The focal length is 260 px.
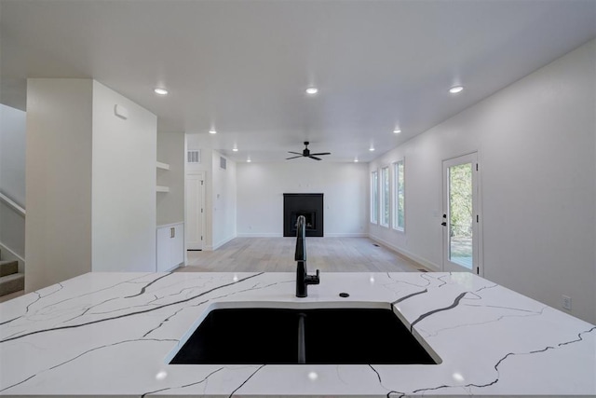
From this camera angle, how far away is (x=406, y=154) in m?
5.83

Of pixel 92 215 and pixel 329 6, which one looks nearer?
pixel 329 6

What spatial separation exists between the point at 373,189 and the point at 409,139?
3073mm

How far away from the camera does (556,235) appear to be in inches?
94.5

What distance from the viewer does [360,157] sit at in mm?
7852

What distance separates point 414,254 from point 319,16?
493cm

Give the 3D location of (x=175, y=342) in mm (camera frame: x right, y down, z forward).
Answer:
(-341, 399, 719)

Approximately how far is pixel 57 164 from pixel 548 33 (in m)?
4.67

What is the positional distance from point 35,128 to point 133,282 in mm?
2762

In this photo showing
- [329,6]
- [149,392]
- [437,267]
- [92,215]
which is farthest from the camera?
[437,267]

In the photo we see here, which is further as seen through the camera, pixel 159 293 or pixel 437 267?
pixel 437 267

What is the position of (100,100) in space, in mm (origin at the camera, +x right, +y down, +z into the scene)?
(-2198, -1097, 2867)

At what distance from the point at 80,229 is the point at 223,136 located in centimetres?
311

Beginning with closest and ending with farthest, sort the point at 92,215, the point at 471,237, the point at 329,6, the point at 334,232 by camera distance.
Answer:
the point at 329,6 → the point at 92,215 → the point at 471,237 → the point at 334,232

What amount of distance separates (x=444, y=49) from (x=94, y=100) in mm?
3517

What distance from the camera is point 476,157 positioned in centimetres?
351

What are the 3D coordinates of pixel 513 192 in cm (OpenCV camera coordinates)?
(242, -7, 290)

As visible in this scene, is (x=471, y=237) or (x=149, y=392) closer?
(x=149, y=392)

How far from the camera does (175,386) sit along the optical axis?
55 centimetres

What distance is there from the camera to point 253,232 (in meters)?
8.80

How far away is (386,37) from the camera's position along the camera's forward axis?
6.75 ft

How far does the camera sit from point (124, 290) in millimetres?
1138

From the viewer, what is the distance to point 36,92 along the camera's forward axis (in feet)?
9.06
